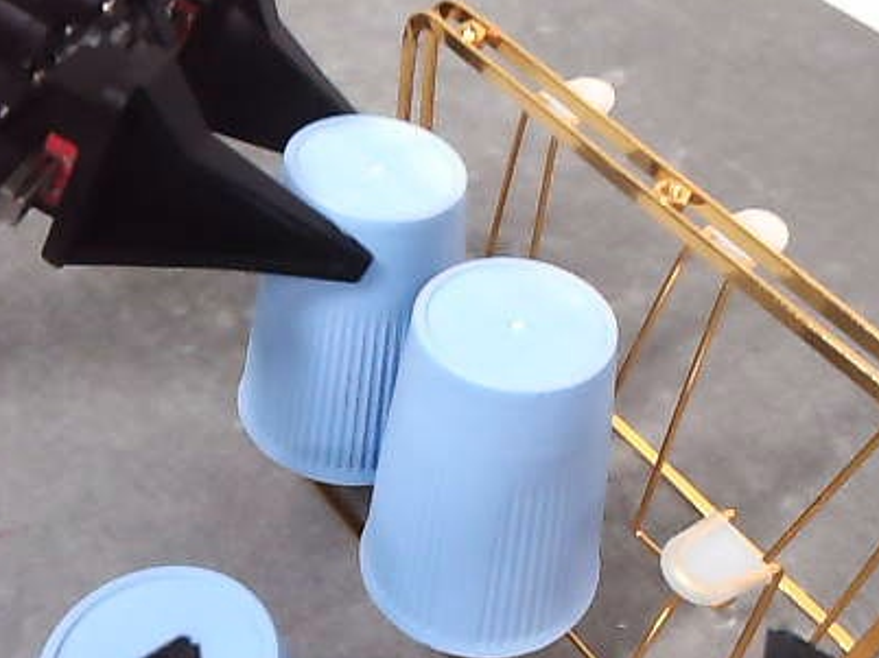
What's the blue cup seen at (482, 536)'s width? Tell me briefly. Answer: I'd put it at 0.066 metres.
How far does the blue cup seen at (482, 536) extend at its longest? Tell me briefly. Answer: That's around 0.126 metres.
please estimate depth for the blue cup seen at (482, 536)
Tell me briefly. Answer: It's about 0.283 metres away.
